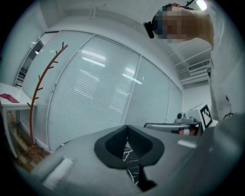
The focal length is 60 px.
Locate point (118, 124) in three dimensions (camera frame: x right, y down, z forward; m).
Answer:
(-0.077, 0.390, 0.781)

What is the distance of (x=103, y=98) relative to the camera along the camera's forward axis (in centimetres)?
75.1

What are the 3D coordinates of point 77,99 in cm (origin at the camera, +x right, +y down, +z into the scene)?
(-59.0, 2.4, 62.8)

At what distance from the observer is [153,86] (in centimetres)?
109.4

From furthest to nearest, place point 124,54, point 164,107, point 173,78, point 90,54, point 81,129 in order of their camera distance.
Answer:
point 173,78 > point 164,107 > point 124,54 > point 90,54 > point 81,129

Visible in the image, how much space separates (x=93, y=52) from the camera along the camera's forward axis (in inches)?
29.15

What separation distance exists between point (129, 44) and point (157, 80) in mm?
1006

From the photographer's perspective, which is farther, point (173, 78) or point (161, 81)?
point (173, 78)

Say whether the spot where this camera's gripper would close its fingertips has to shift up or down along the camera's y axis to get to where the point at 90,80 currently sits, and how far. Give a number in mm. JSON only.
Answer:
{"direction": "up", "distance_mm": 289}

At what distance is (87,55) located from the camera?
70.3cm

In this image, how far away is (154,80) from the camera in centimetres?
112.2

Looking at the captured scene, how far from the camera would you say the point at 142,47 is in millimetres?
1120

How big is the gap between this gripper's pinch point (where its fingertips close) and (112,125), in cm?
74.8

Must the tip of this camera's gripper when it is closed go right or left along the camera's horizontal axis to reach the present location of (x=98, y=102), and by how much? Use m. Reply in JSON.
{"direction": "left", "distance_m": 0.341}

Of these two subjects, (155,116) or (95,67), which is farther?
(155,116)

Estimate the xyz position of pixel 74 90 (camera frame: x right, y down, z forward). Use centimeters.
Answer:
(-64.0, -9.6, 61.9)

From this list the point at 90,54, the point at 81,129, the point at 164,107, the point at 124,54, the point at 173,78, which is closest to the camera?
the point at 81,129

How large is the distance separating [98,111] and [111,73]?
0.58 metres

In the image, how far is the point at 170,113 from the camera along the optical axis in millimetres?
1252

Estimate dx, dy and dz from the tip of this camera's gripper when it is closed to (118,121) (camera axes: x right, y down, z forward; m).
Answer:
(-0.075, 0.299, 0.681)

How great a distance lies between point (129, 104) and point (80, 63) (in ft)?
3.18

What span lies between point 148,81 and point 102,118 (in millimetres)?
1016

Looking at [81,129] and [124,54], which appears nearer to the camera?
[81,129]

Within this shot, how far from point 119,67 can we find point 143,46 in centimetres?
101.8

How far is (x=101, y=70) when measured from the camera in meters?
0.77

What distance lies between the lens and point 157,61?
4.140ft

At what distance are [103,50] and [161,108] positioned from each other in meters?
1.59
